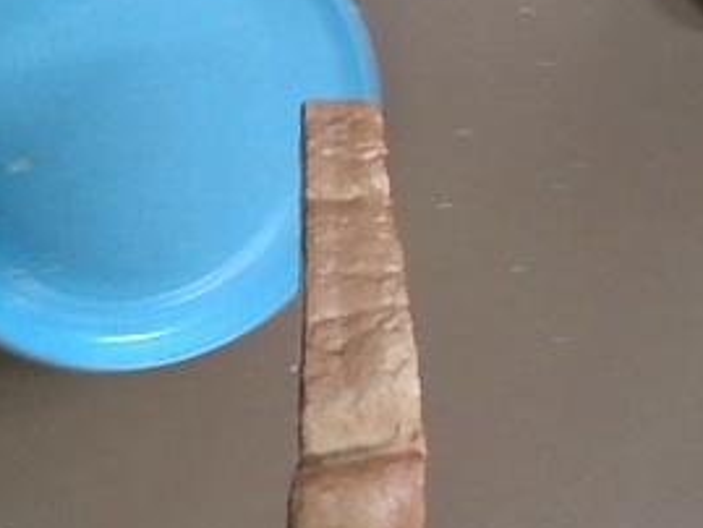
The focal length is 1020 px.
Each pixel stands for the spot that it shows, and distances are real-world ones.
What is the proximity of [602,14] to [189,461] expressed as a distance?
32.5 cm

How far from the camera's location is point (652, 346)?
701mm

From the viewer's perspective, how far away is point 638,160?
24.24 inches

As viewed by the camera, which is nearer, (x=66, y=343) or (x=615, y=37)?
(x=66, y=343)

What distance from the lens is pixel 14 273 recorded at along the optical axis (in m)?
0.416

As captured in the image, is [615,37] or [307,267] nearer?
[307,267]

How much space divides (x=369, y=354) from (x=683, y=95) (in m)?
0.523

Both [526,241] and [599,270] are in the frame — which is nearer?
[526,241]

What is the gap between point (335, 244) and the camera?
0.166 m

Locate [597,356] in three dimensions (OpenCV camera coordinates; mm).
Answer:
(165, 62, 671)

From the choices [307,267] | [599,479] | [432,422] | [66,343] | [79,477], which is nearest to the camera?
[307,267]

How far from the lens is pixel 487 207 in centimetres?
56.0

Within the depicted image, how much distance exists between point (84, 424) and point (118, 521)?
0.062 m

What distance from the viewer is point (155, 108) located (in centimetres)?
42.2

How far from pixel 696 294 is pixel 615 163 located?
15.7cm

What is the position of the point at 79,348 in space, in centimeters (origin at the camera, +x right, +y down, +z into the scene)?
(-11.3, 3.5, 43.4)

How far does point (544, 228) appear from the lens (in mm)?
593

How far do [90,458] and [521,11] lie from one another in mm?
307

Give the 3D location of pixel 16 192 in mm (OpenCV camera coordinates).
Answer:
(-130, -28, 404)

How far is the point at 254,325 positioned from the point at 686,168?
0.327 meters

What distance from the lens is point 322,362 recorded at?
0.478 feet

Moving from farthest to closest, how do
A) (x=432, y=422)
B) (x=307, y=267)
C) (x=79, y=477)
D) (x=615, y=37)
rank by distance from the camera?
1. (x=432, y=422)
2. (x=615, y=37)
3. (x=79, y=477)
4. (x=307, y=267)

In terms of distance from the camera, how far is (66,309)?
0.433 meters
